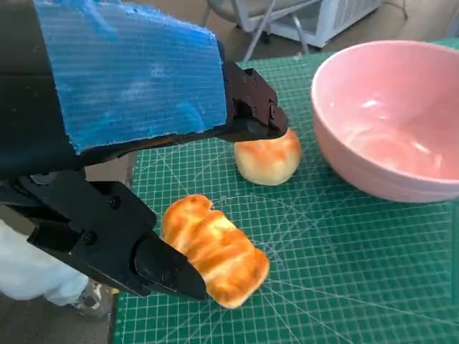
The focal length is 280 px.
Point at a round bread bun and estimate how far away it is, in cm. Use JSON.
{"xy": [269, 160], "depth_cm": 29.5}
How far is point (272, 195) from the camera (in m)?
0.316
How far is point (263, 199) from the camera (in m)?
0.313
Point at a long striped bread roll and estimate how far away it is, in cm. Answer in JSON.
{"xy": [215, 249], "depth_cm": 24.0}
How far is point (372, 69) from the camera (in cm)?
32.2
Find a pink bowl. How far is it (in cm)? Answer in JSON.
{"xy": [391, 118], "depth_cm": 34.9}
